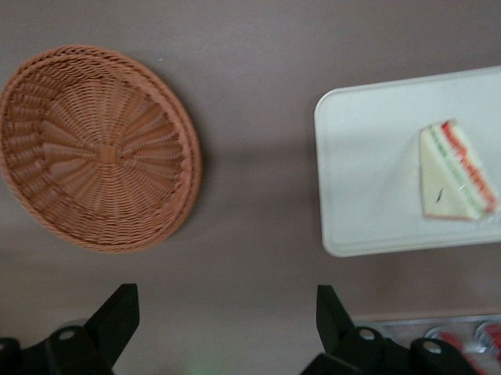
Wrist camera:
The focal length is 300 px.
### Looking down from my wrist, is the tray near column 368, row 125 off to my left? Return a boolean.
False

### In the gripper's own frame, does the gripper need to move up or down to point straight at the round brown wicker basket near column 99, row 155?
Up

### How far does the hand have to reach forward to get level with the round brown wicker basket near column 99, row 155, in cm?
Around 31.4 centimeters

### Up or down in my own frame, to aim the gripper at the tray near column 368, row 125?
Up

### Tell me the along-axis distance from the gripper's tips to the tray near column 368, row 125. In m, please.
Around 0.299 meters

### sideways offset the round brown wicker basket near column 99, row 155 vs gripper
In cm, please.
Left 22.0 centimeters

